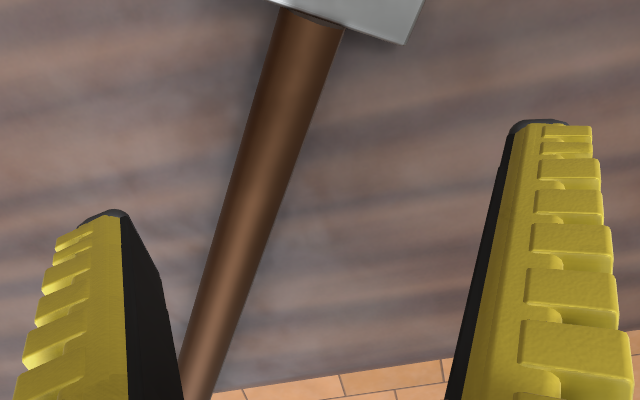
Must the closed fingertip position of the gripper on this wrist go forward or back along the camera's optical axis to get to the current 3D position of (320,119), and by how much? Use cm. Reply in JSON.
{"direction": "forward", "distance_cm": 5.4}

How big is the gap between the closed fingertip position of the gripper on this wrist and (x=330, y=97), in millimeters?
66

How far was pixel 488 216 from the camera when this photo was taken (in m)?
0.096

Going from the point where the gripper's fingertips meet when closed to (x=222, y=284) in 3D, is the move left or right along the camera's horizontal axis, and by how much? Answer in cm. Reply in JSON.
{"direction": "left", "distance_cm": 4.2}

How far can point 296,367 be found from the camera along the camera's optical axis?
0.270m

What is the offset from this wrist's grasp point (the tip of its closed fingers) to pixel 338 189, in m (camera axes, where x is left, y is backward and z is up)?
(-0.009, -0.071, 0.007)

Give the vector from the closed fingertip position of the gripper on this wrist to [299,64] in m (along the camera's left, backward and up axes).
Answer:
(0.006, -0.020, 0.048)

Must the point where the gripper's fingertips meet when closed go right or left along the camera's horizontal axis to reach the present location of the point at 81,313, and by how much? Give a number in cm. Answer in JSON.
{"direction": "left", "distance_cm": 4.8}

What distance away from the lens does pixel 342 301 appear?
244 millimetres

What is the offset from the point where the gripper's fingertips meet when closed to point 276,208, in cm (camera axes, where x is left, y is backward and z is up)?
(1.7, -5.4, -0.1)

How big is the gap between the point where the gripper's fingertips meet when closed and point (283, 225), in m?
0.083

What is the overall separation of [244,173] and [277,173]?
0.013 m

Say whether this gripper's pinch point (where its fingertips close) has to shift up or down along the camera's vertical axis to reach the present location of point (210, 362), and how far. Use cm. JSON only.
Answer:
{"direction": "down", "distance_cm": 7.8}

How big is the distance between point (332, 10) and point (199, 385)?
190 mm

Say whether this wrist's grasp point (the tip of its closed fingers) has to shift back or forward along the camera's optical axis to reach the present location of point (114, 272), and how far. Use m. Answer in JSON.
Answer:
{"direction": "back", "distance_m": 0.030}

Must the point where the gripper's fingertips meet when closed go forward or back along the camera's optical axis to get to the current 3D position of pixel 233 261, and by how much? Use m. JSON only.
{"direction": "forward", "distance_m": 0.063}

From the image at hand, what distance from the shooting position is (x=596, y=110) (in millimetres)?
192

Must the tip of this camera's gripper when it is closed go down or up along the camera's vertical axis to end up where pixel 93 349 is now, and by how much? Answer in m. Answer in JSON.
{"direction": "down", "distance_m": 0.025}

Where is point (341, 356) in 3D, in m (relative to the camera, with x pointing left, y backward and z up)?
(-0.012, -0.265, -0.087)
